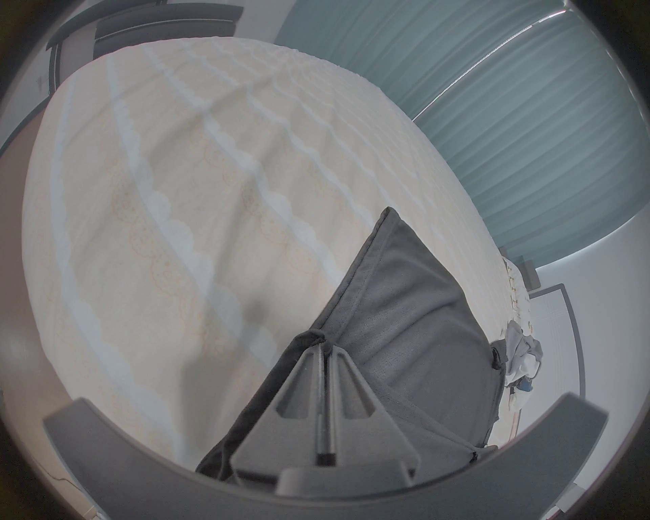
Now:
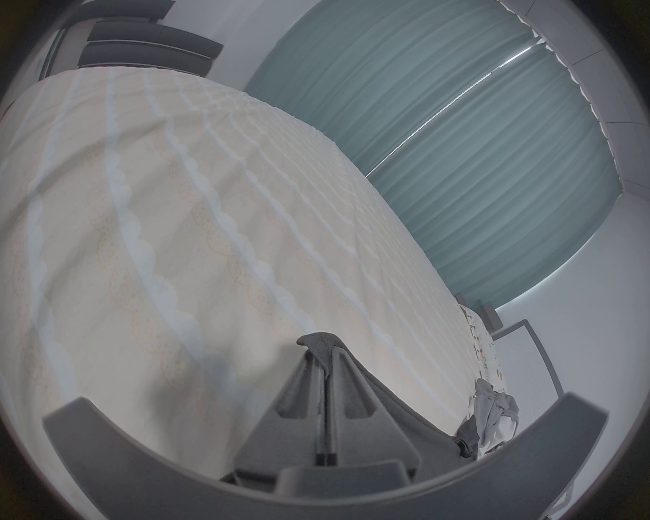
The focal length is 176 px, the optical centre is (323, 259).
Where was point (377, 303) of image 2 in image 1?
[433, 214]
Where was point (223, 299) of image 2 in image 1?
[357, 183]
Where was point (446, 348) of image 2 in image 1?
[484, 276]
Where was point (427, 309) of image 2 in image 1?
[470, 239]
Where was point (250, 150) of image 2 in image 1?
[331, 100]
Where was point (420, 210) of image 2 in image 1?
[467, 156]
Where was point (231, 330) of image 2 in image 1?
[364, 198]
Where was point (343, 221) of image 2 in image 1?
[404, 155]
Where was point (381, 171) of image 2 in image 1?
[427, 116]
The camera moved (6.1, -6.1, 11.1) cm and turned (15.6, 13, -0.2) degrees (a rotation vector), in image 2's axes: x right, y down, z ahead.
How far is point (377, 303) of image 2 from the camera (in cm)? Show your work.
Match in image 1: (433, 214)
Lens distortion: too large to triangulate
Estimated depth: about 25.0 cm
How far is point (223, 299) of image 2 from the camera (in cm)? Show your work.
Match in image 1: (357, 183)
Lens distortion: too large to triangulate
Estimated depth: about 11.0 cm
